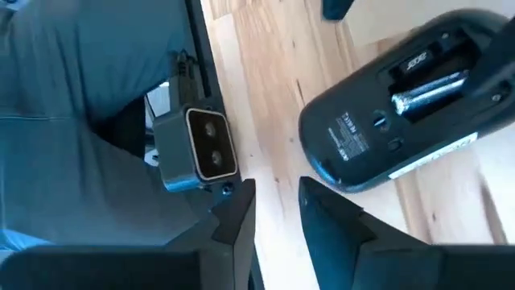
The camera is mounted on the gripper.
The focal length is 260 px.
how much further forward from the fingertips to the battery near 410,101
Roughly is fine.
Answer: 2 centimetres
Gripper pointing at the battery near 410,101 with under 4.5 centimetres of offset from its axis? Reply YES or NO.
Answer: NO
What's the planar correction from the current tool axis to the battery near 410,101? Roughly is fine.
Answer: 6 centimetres right and 3 centimetres up
